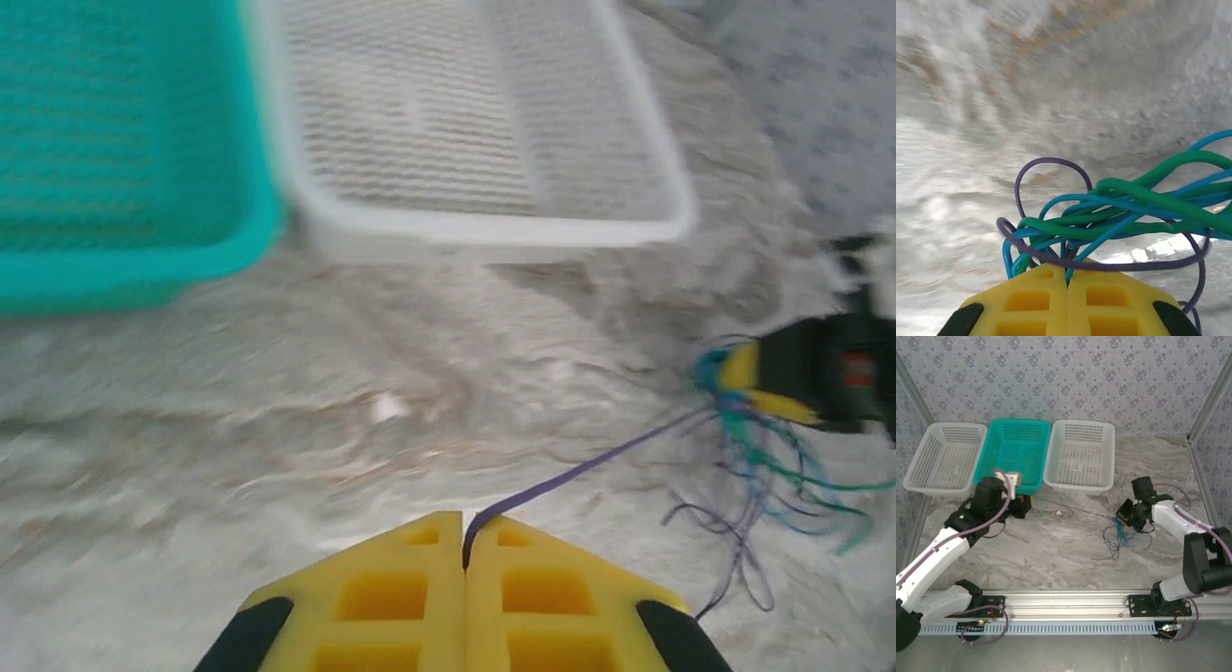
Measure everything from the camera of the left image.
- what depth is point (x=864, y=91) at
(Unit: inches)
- approx. 25 in
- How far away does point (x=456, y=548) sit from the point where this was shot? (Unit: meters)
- approx. 0.08 m
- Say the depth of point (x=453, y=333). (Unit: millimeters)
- approx. 363 mm
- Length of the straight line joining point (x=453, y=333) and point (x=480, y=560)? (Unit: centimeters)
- approx. 29 cm
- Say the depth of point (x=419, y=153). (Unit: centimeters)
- approx. 40 cm
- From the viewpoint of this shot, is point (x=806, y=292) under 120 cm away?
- yep
